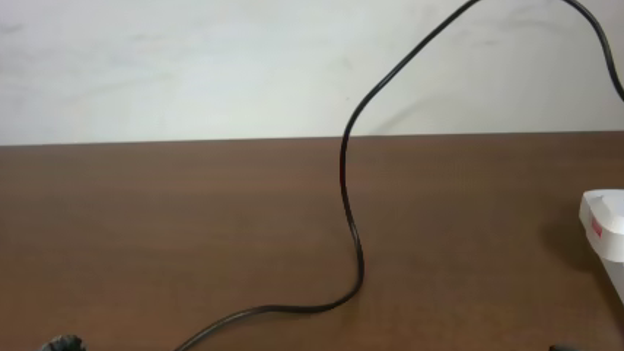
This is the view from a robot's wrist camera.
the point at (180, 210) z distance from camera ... 50.6 centimetres.
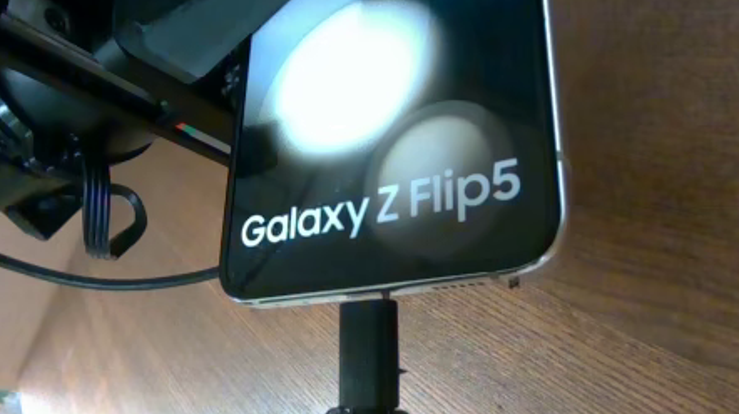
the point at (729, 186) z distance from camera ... 17.4 centimetres.
